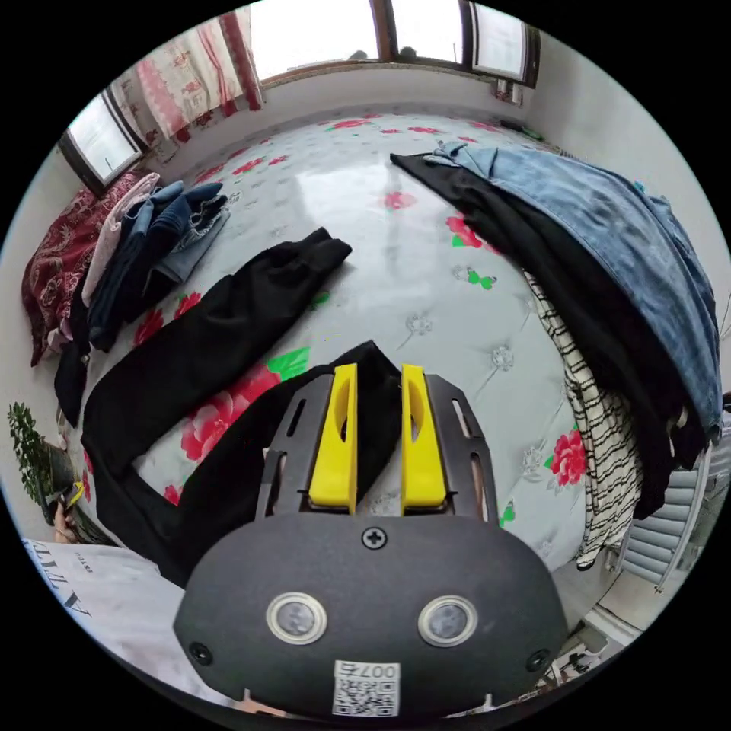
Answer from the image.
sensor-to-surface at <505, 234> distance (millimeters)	265
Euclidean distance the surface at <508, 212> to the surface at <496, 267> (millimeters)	126
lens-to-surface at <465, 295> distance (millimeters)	267
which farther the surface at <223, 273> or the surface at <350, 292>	surface at <223, 273>
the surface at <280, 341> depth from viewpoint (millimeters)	271
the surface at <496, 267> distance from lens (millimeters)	278
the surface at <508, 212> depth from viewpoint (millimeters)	263
